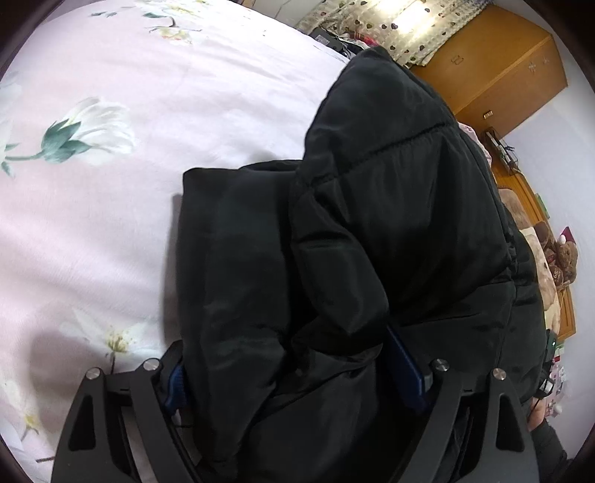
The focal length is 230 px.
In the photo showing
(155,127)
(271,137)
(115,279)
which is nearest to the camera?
(115,279)

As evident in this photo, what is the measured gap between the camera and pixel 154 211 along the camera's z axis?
0.281ft

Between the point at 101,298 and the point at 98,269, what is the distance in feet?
0.037

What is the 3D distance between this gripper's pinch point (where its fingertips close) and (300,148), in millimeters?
132

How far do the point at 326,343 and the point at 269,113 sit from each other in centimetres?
18.1

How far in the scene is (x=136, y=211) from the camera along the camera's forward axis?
8.0 centimetres

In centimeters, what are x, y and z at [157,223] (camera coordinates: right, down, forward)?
(-5.8, -1.3, 8.5)

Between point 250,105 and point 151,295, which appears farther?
point 250,105

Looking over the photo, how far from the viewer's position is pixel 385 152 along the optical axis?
0.074 m

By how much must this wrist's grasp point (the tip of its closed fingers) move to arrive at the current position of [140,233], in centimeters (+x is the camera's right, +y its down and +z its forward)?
(-6.3, -4.4, -5.2)

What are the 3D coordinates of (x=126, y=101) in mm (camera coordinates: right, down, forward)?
(-102, -94, 87)

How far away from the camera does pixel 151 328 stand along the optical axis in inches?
2.83

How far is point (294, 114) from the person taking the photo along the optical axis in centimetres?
19.4

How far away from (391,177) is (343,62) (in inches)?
30.53

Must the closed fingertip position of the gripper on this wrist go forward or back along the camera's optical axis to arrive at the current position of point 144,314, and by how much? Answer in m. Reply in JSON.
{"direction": "back", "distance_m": 0.059}

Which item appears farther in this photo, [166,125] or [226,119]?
[226,119]

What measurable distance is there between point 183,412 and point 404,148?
136mm

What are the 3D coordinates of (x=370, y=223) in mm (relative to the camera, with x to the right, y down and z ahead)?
(28, -11, 78)

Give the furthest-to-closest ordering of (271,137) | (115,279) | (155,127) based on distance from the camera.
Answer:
(271,137)
(155,127)
(115,279)

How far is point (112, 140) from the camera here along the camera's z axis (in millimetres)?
78

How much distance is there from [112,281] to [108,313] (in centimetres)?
1.2

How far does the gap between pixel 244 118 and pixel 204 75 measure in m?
0.065

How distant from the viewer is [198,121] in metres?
0.119

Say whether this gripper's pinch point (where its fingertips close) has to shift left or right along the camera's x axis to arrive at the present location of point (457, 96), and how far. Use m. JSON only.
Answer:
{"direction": "right", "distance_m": 1.068}

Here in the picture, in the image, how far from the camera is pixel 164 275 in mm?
81

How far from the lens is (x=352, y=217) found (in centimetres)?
7.7

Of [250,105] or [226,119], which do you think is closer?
[226,119]
